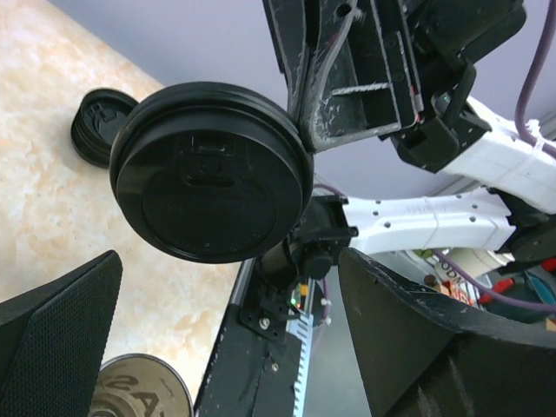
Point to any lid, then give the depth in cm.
(x=212, y=168), 14.3 cm
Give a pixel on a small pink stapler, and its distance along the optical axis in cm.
Not in frame
